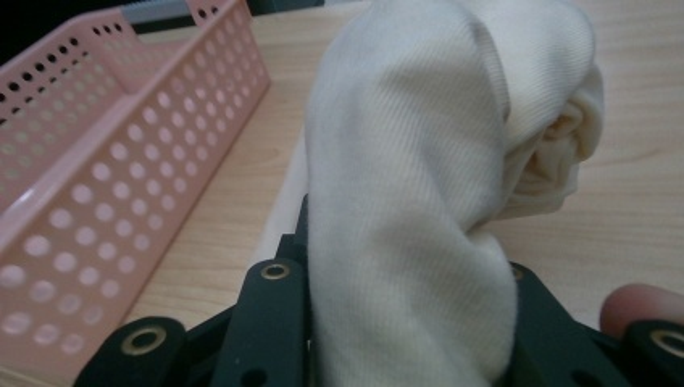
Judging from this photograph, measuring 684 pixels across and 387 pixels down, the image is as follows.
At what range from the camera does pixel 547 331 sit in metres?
0.061

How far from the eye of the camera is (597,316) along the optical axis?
5.66 inches

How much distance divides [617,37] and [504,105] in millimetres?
269

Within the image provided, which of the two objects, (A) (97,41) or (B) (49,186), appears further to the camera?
(A) (97,41)

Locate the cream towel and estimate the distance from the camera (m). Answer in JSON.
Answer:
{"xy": [420, 162], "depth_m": 0.060}

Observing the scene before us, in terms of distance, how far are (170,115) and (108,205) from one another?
66 mm

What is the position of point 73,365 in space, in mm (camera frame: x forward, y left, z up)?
(177, 136, -88)

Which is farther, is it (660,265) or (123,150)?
(123,150)

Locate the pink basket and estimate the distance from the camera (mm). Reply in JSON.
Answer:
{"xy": [97, 162], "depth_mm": 180}

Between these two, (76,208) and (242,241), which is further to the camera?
(242,241)

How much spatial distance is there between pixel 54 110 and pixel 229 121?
7.62 inches

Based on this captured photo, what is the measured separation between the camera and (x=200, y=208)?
0.249m

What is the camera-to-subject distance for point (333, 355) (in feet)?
0.211

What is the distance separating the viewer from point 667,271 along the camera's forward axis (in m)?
0.150

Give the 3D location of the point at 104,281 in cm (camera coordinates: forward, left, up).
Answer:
(19.0, 12.9, -4.8)

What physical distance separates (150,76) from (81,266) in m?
0.262

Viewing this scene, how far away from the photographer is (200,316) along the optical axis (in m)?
0.193

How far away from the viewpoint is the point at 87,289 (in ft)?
0.595

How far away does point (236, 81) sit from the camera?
27.9 cm
